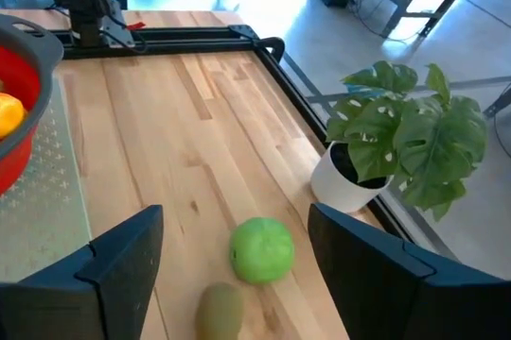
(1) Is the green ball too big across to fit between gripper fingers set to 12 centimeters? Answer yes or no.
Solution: no
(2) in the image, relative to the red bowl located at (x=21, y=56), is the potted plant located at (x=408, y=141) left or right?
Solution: right
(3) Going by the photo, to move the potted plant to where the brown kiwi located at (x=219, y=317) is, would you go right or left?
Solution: left
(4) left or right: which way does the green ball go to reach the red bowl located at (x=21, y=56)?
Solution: left
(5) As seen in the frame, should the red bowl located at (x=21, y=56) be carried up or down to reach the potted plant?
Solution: down
